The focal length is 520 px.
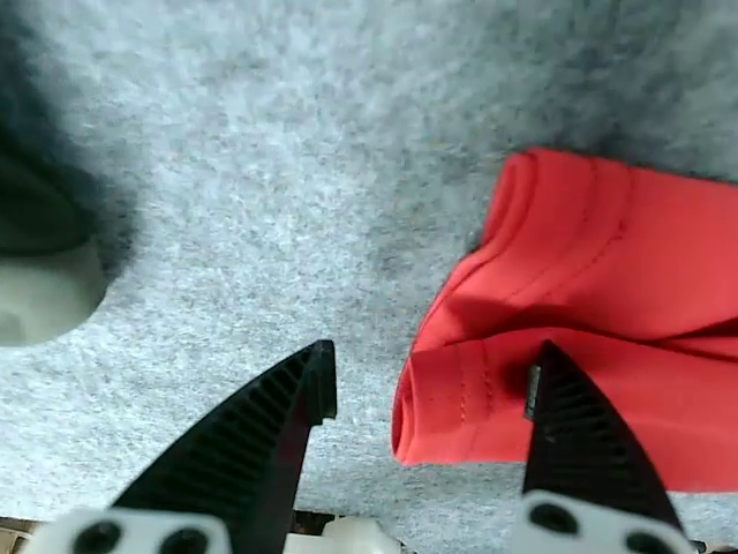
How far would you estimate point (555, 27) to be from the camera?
0.090m

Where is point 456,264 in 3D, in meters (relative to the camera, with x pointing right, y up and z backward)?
(0.027, 0.002, -0.136)

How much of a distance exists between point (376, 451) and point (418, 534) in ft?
0.297

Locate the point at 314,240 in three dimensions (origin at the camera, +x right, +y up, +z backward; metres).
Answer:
(-0.010, 0.008, -0.133)

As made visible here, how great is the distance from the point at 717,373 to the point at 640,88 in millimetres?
87

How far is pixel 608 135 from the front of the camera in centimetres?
10.7

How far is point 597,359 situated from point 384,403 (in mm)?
77

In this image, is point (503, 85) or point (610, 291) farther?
point (610, 291)

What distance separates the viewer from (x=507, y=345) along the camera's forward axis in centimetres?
14.2

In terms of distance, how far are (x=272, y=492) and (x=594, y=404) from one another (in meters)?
0.063

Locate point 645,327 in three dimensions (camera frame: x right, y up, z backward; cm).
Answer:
(7.7, -1.5, -14.0)

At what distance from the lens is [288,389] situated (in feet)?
0.382

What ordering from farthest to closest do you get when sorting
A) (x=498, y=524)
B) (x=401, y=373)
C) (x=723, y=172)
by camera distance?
1. (x=498, y=524)
2. (x=401, y=373)
3. (x=723, y=172)

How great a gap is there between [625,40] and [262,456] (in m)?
0.097

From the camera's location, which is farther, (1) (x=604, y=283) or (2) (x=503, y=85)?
(1) (x=604, y=283)

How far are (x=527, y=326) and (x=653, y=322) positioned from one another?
0.031 metres

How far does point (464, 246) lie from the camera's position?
5.16 inches

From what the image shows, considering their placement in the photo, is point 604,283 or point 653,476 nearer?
point 653,476

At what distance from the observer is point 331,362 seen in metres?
0.127

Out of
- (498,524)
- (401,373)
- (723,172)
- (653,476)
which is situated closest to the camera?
(653,476)

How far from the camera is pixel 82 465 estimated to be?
0.784ft

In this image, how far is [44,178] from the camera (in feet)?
0.390

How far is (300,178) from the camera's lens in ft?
0.388
